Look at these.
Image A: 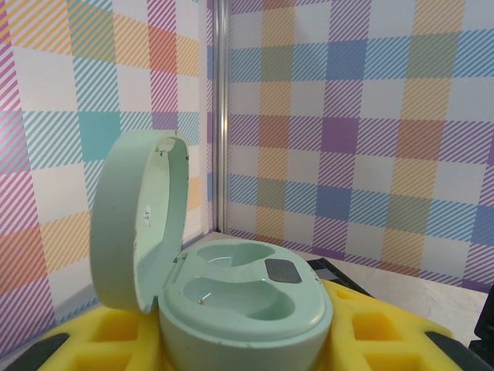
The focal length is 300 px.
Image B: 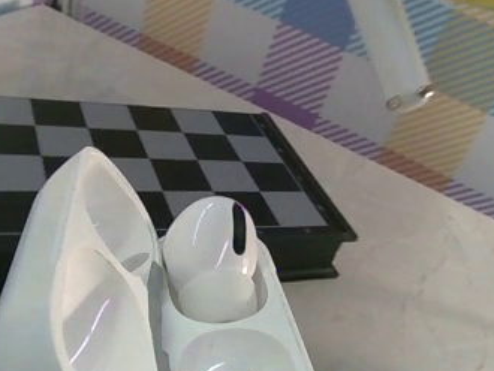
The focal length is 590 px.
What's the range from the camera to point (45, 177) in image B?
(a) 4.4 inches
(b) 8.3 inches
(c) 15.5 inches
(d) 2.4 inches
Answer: c
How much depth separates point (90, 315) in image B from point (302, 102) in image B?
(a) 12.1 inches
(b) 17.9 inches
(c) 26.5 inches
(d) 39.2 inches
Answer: c
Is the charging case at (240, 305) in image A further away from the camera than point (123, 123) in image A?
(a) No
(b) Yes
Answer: a
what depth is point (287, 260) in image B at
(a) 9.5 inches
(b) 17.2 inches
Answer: b
